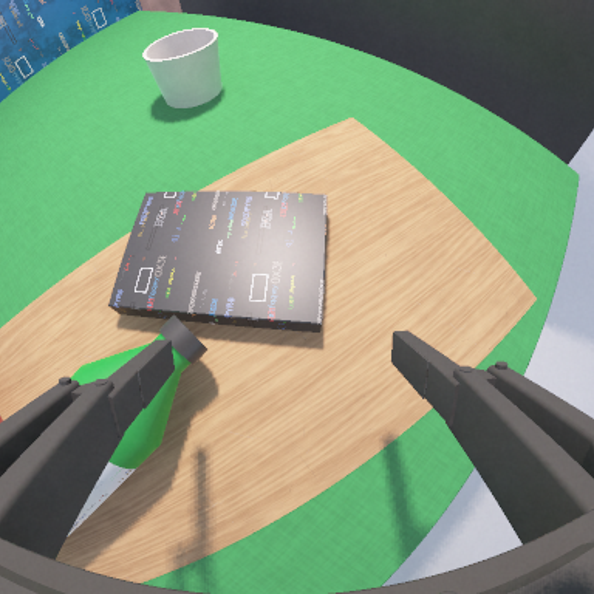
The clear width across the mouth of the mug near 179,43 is 80 mm.
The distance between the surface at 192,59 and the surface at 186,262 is 229 mm.
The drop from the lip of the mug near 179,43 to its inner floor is 71 mm.
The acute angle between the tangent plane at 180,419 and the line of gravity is 90 degrees.
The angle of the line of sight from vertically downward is 23 degrees.
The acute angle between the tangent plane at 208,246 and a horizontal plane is 0 degrees.
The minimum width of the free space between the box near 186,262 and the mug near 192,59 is 150 mm.
